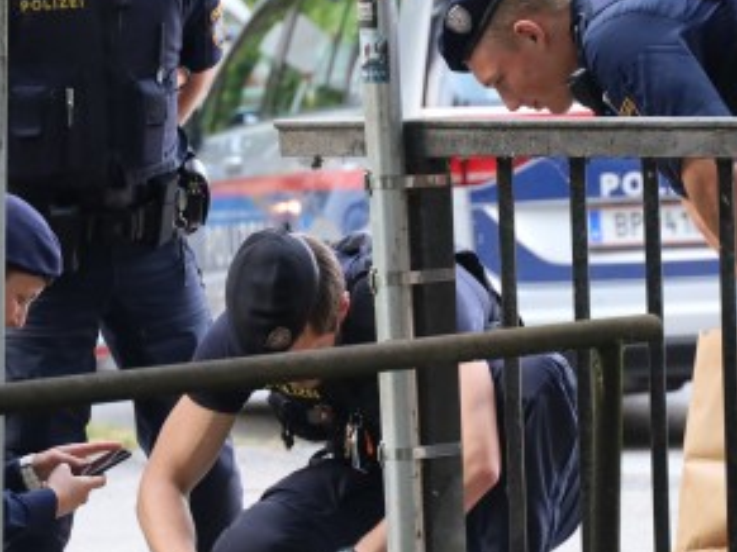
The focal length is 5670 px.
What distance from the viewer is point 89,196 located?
12.6 m

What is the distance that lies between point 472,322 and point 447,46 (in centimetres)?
56

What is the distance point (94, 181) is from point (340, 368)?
5.51 metres

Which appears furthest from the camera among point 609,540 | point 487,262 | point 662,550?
point 487,262

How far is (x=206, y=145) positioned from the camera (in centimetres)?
2322

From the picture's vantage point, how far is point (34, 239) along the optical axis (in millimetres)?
11330

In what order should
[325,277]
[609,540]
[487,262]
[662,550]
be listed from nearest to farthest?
[609,540]
[662,550]
[325,277]
[487,262]

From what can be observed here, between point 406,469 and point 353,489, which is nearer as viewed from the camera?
point 406,469

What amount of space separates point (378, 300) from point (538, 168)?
9565 millimetres

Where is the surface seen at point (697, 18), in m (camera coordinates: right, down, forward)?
(0.60, -0.47, 10.29)

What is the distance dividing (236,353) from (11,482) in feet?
2.29

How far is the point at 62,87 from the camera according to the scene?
41.1 feet

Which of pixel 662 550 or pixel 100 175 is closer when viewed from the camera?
pixel 662 550

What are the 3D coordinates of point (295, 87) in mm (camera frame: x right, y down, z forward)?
(-294, -755, 22711)

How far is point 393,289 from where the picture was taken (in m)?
9.89

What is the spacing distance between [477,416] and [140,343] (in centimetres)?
223

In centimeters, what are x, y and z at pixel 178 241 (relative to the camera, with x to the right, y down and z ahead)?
(-44, -8, 1301)

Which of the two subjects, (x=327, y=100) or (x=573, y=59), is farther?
(x=327, y=100)

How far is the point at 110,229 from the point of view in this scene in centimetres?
1270

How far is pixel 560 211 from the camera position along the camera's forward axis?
1933 centimetres

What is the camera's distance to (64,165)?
12.5m

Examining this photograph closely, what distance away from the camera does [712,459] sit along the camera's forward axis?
11015 millimetres

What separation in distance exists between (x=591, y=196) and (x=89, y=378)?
1253 cm
